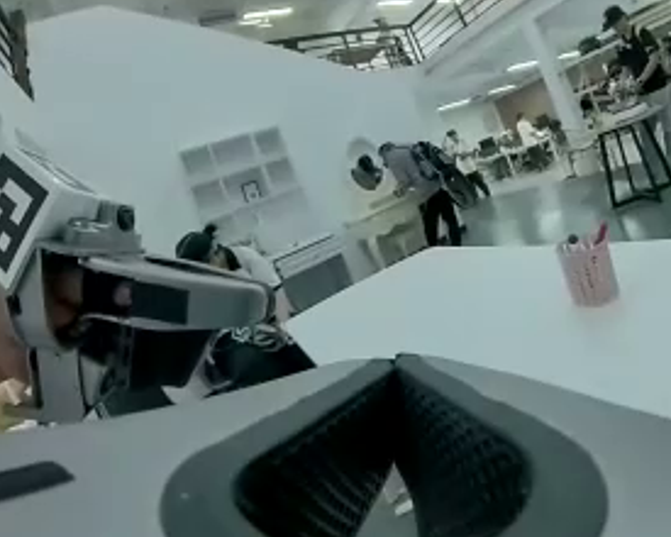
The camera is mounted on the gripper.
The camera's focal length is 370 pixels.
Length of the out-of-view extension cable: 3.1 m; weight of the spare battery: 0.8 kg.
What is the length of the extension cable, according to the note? 3.1 m
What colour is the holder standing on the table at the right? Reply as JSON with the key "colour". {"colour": "pink"}
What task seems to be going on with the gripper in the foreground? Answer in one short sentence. A gripper with closed fingers is being held or moved near a table, perhaps to handle an object.
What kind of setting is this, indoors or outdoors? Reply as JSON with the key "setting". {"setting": "indoors"}
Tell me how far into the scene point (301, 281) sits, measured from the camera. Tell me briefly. By my estimate, point (301, 281) is 3.245 metres from the camera.
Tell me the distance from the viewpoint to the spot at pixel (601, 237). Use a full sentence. The scene depth at the spot at pixel (601, 237) is 0.503 metres.
